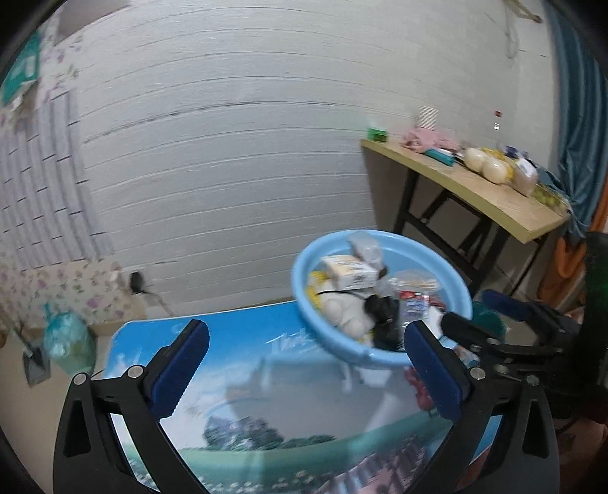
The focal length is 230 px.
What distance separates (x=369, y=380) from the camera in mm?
270

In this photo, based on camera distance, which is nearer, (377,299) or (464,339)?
(464,339)

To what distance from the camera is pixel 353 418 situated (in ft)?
0.740

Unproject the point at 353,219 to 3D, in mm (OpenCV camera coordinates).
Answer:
(184, -134, 872)

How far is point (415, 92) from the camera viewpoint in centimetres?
61.7

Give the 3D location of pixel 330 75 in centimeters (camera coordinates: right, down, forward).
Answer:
(7.4, -51.7, 52.7)

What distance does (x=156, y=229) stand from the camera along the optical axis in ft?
2.071

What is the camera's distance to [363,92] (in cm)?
58.5

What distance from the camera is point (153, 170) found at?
0.527 m

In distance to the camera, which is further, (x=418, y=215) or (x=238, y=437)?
(x=418, y=215)

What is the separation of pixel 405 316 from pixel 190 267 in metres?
0.732

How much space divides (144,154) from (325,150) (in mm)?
541

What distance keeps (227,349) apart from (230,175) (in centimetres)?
50.1

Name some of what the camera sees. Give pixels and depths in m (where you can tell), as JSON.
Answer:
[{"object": "white plush toy", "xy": [342, 312], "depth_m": 0.223}, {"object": "blue basin", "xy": [344, 352]}, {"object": "clear plastic bottle", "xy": [416, 310]}, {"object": "cream-coloured box", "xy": [348, 271], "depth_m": 0.251}, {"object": "low worktop", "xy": [266, 384], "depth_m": 0.262}]

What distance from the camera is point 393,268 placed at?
0.393 meters

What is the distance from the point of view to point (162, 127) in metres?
0.470

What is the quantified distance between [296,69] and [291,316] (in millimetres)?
619

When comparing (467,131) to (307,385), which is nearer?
(307,385)
